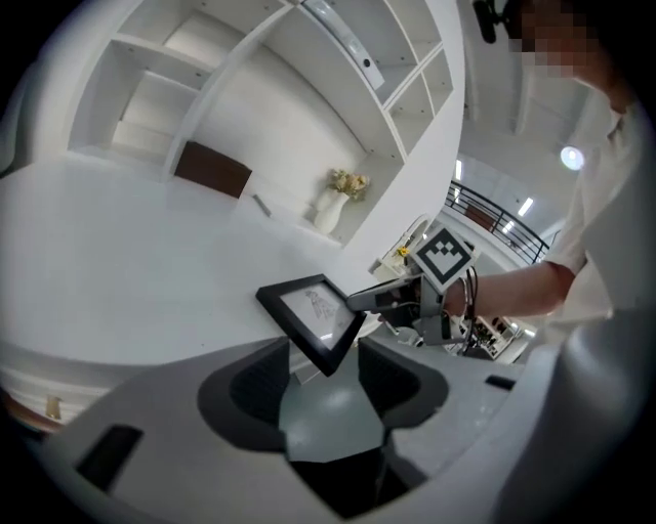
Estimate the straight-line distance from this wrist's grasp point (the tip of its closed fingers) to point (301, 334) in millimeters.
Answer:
47

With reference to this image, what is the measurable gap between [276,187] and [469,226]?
14.818 feet

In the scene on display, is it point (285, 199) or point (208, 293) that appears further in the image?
point (285, 199)

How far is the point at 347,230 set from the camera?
29.05 inches

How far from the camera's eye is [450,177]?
1.609 metres

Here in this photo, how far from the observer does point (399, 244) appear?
174.1cm

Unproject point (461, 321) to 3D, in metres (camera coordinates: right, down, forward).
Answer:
(0.190, 0.086, 0.170)

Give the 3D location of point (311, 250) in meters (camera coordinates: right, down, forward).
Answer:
(-0.046, -0.031, 0.425)

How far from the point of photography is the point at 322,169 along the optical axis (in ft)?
2.195

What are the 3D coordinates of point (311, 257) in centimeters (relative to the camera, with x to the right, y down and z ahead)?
(-4.1, -1.0, 37.5)

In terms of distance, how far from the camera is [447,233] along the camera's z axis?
163 mm

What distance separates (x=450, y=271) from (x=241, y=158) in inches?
26.05

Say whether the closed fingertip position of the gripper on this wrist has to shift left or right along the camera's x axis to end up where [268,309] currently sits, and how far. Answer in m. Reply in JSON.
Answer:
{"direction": "left", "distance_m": 0.071}

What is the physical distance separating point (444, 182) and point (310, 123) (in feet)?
6.417

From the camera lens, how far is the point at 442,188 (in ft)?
5.401

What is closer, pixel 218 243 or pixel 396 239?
pixel 218 243

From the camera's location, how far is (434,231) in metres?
0.171

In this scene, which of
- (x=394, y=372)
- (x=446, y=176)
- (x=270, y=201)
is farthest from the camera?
(x=446, y=176)

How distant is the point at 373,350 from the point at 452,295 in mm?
165

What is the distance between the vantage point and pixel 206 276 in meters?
0.140

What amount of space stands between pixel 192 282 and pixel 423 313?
26.1cm

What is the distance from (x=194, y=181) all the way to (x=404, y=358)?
542mm

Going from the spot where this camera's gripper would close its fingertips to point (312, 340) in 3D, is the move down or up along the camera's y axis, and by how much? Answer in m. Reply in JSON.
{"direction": "down", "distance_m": 0.024}

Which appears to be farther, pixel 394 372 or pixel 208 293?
pixel 208 293

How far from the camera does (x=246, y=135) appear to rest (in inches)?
16.17

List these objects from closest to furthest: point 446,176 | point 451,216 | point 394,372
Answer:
point 394,372 → point 446,176 → point 451,216

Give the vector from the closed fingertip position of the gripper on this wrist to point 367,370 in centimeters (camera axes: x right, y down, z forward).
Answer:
(2.0, 2.5, -1.5)
